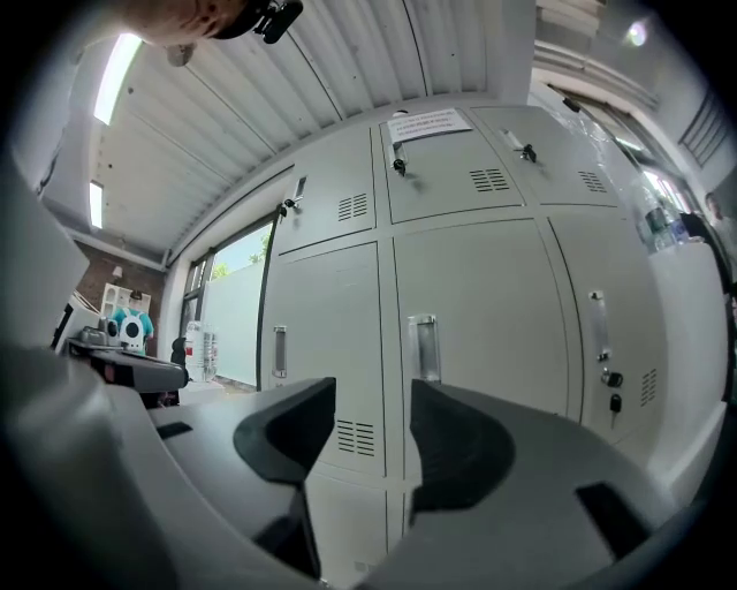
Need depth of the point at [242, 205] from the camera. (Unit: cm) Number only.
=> 155
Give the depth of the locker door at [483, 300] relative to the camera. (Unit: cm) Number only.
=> 23
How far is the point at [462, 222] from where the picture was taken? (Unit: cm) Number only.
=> 27
